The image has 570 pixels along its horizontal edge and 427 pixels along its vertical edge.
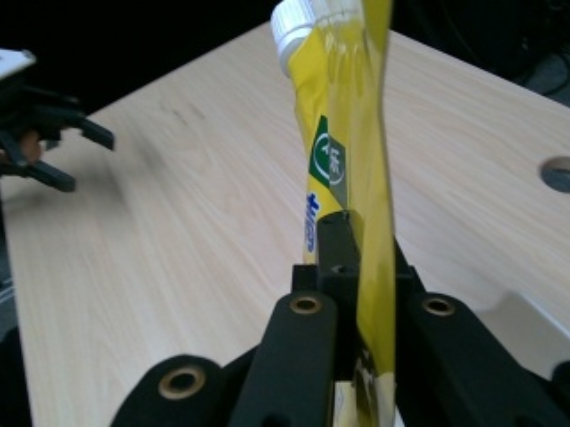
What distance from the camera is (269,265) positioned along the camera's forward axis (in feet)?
1.23

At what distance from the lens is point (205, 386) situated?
56 mm

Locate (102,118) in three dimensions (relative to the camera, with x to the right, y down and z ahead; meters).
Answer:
(-0.286, -0.150, 0.626)

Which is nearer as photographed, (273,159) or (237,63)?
(273,159)

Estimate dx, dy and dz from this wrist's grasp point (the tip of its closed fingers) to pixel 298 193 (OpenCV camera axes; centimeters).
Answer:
(-0.1, -2.9, 31.2)

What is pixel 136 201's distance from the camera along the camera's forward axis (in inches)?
19.05

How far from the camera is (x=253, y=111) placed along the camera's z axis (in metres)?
0.54

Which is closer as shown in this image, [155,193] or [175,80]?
[155,193]

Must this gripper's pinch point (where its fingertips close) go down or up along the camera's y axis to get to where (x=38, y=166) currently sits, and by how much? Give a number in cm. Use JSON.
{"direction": "up", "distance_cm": 5.4}

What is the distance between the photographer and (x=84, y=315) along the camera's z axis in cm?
39.6

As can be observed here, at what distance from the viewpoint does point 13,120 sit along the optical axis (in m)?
0.42

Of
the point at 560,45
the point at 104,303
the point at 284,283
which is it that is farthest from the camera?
the point at 560,45

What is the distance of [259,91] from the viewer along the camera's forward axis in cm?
56.3

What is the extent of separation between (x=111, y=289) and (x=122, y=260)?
3.4 cm

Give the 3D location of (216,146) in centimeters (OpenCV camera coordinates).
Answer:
(-8.8, -8.7, 51.0)

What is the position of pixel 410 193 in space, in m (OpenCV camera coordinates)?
(0.128, -0.021, 0.385)

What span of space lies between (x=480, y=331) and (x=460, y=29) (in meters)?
1.63

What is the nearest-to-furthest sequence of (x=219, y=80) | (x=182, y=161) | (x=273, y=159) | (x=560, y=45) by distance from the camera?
(x=273, y=159), (x=182, y=161), (x=219, y=80), (x=560, y=45)

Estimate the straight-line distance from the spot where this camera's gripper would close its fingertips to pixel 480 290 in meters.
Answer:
0.25

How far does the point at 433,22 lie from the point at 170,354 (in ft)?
5.03

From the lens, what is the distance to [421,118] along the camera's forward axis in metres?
0.45

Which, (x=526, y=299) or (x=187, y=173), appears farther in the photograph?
(x=187, y=173)

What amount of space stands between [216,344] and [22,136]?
31.7 cm

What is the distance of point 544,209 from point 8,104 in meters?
0.54

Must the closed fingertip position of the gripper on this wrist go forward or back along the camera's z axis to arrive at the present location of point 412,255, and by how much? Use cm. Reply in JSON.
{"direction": "forward", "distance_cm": 23.2}

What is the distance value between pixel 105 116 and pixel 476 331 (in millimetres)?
667

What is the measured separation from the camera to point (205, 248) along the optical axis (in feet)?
1.34
